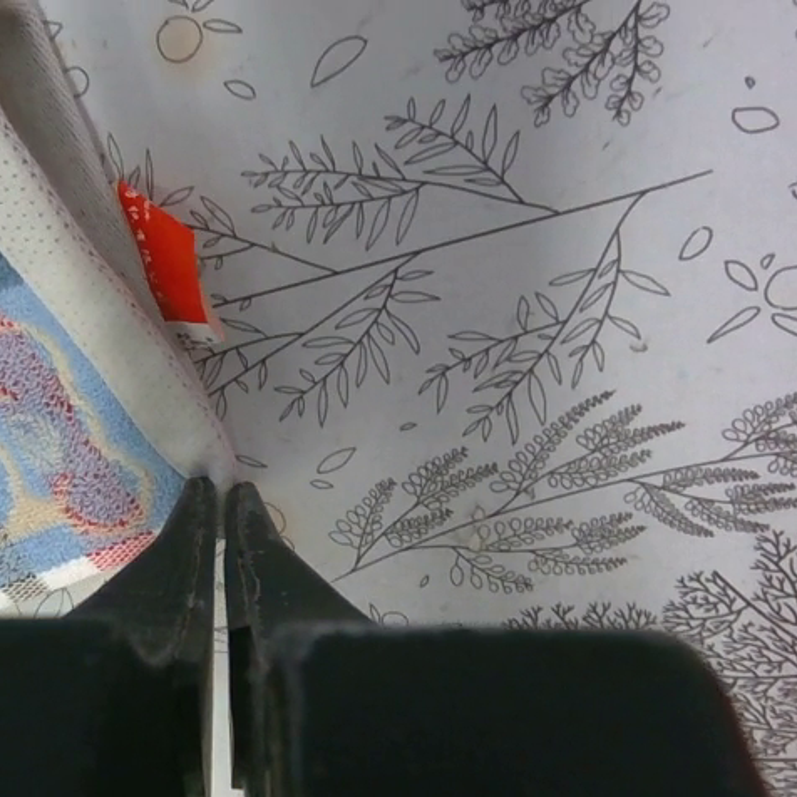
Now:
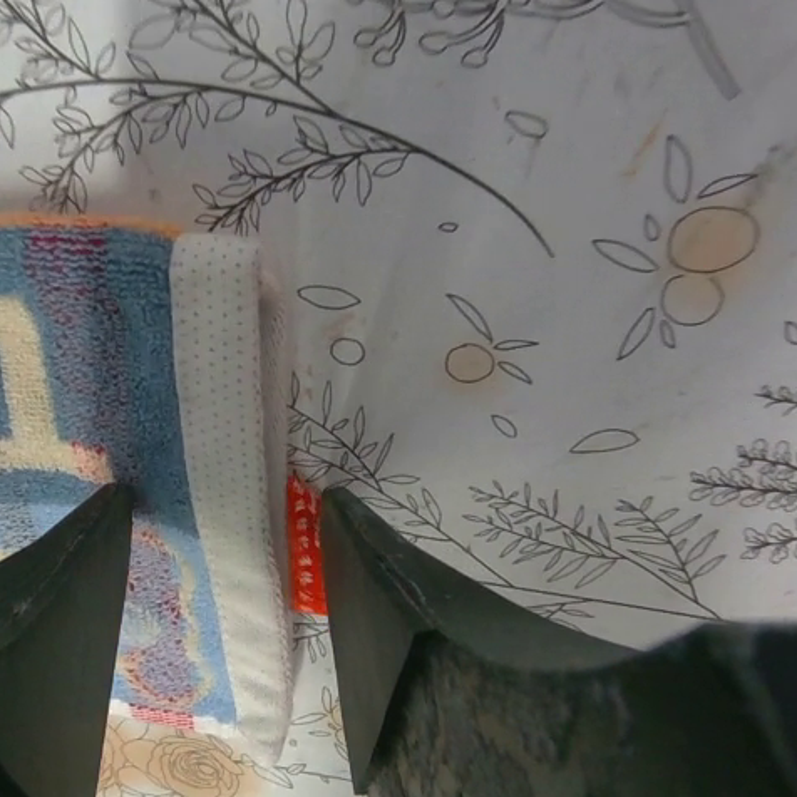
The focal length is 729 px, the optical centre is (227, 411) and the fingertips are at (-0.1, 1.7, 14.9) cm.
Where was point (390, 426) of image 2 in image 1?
[142, 142]
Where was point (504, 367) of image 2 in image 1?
[211, 26]
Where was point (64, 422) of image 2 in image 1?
out of view
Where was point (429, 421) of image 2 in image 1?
[172, 118]
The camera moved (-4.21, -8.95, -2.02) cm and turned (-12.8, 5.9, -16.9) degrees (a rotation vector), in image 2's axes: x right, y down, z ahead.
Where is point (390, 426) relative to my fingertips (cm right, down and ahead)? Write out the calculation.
Match in image 1: (142, 142)
Lens distortion: small
With the camera's turn undone = (142, 142) rotated by (12.8, -5.9, 16.9) degrees = (170, -94)
Parallax in y = -94 - 426 = -520 px
Pixels from centre = -94 - 411 = -505 px
Depth = (focal length * move down - pixels from centre * move ahead) / parallax = (729 * (-8.95) - (-505) * (-2.02)) / (-520) = (-6524.55 - 1020.1) / (-520) = -7544.65 / (-520) = 14.5 cm
Right of the camera = (x - centre x) * depth / focal length = (390 - 227) * 14.5 / 729 = 3.2 cm
Down from the camera = (y - centre y) * depth / focal length = (426 - 411) * 14.5 / 729 = 0.3 cm
Offset = (right, down, depth) - fingertips = (3.2, 0.3, 14.5) - (-0.1, 1.7, 14.9) = (3.3, -1.4, -0.4) cm
Would closing now pinch that exact spot? maybe
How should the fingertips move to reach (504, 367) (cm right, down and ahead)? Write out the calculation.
Match in image 1: (211, 26)
Lens distortion: small
With the camera's turn undone = (211, 26) rotated by (12.8, -5.9, 16.9) degrees = (286, -209)
Parallax in y = -209 - 367 = -576 px
Pixels from centre = -209 - 411 = -620 px
Depth = (focal length * move down - pixels from centre * move ahead) / parallax = (729 * (-8.95) - (-620) * (-2.02)) / (-576) = (-6524.55 - 1252.4) / (-576) = -7776.95 / (-576) = 13.5 cm
Right of the camera = (x - centre x) * depth / focal length = (504 - 227) * 13.5 / 729 = 5.1 cm
Down from the camera = (y - centre y) * depth / focal length = (367 - 411) * 13.5 / 729 = -0.8 cm
Offset = (right, down, depth) - fingertips = (5.1, -0.8, 13.5) - (-0.1, 1.7, 14.9) = (5.2, -2.5, -1.4) cm
Would closing now pinch that exact spot? no
